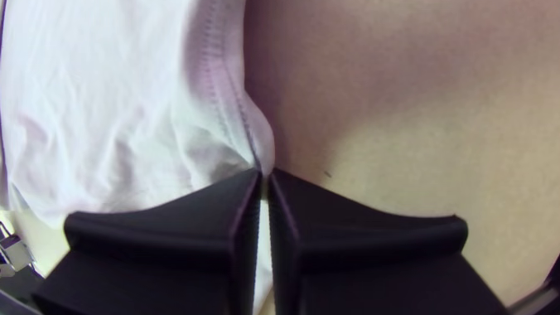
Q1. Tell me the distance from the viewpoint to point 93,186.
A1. 18.7 centimeters

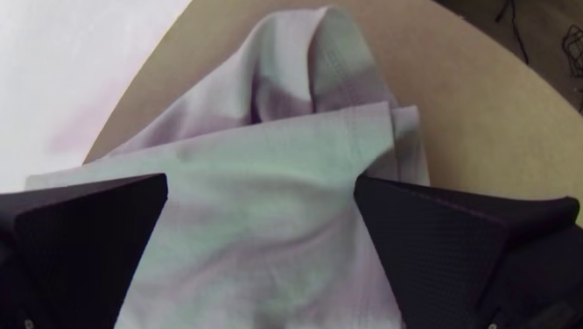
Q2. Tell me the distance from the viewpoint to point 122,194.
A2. 7.3 centimeters

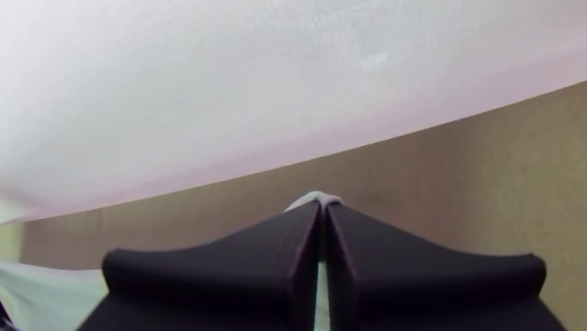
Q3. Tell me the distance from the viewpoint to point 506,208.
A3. 15.9 centimeters

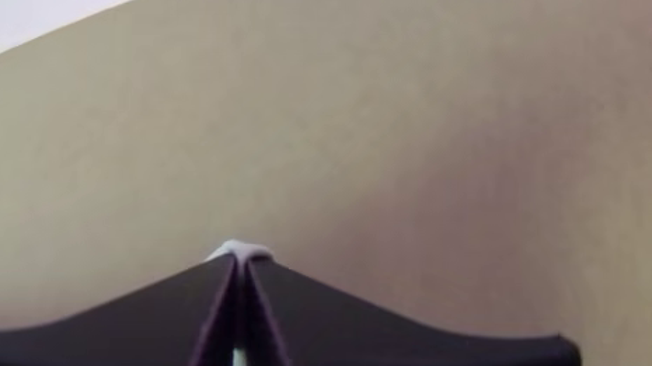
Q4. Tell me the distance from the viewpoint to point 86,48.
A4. 32.5 centimeters

